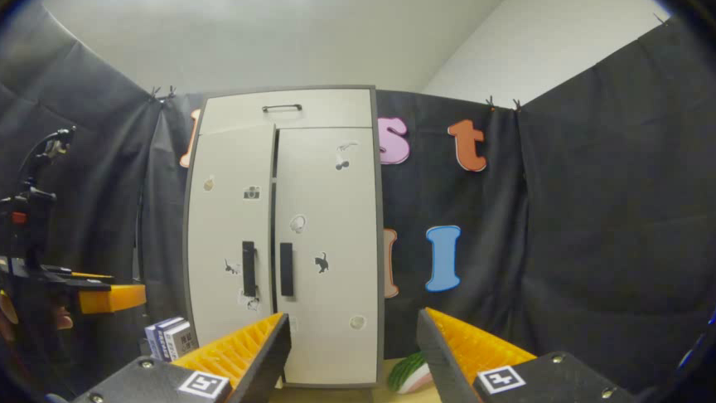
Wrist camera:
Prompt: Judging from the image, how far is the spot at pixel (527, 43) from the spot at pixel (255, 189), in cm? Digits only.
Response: 185.2

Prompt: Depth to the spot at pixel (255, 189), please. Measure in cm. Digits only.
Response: 66.4

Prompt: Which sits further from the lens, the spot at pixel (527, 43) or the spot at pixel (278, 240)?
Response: spot at pixel (527, 43)

